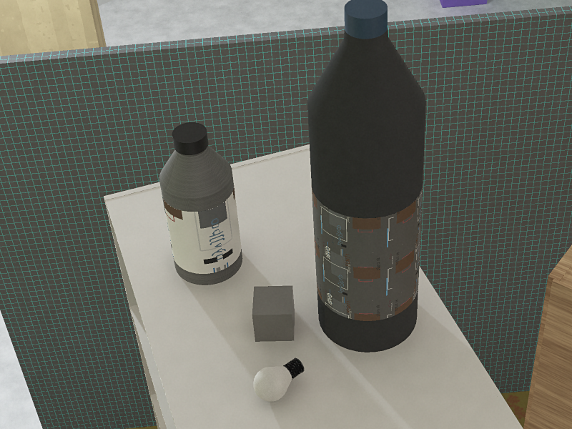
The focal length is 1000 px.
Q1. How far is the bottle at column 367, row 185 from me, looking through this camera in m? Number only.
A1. 0.743

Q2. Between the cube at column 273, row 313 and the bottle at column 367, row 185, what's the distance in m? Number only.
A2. 0.174

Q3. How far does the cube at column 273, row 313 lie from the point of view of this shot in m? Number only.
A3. 0.860

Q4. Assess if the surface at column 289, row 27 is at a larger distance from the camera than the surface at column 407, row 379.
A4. Yes

